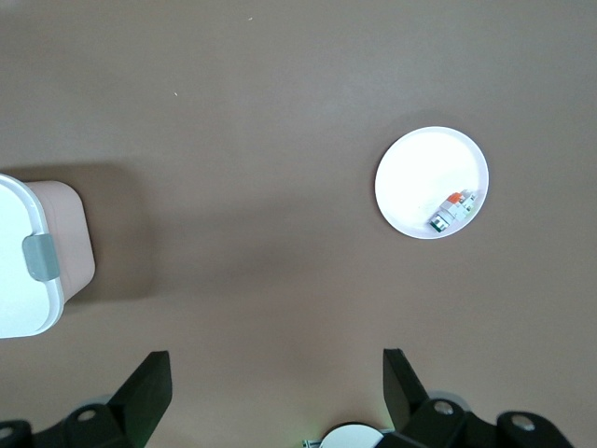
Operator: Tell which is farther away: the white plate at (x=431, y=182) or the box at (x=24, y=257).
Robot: The white plate
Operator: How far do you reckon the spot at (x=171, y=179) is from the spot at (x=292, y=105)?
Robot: 24.1 cm
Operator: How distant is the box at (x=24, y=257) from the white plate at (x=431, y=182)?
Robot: 61.9 cm
